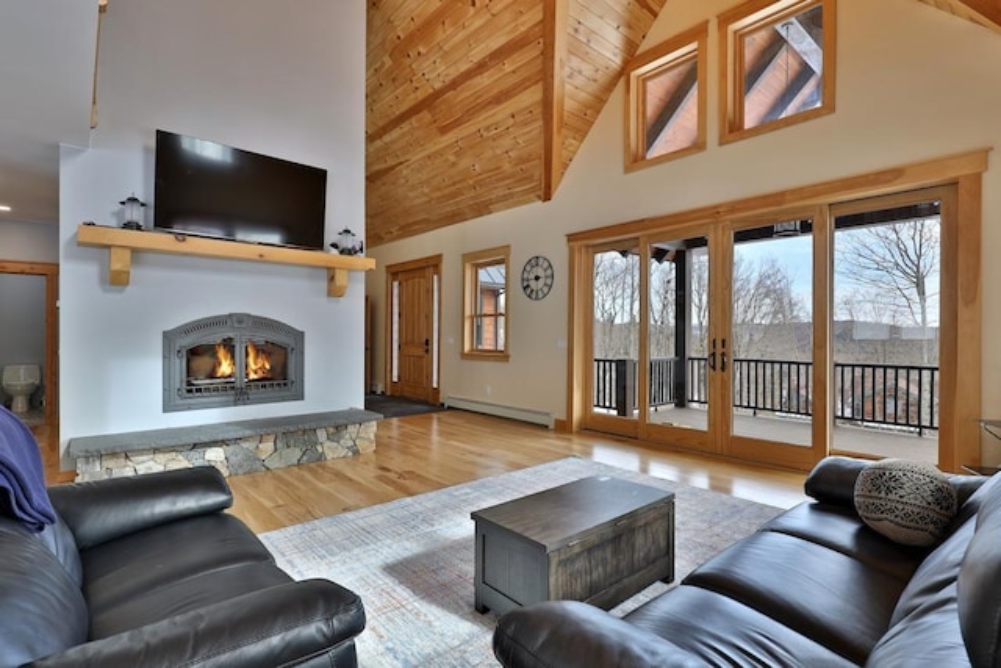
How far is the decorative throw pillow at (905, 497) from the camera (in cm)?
162.6
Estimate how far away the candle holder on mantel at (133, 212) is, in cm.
360.7
